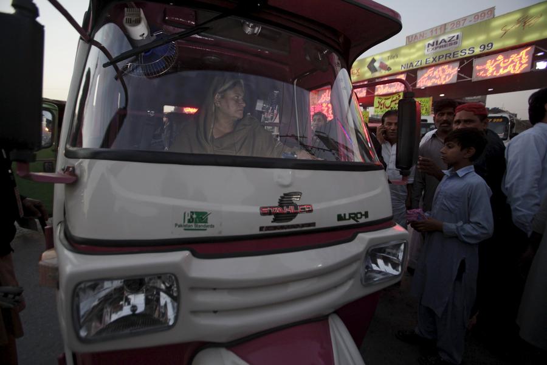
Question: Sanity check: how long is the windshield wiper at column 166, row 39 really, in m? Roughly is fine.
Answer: approximately 0.5 metres

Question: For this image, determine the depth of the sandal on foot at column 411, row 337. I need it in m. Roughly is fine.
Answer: approximately 2.1 metres

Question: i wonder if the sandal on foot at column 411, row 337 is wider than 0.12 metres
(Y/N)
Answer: N

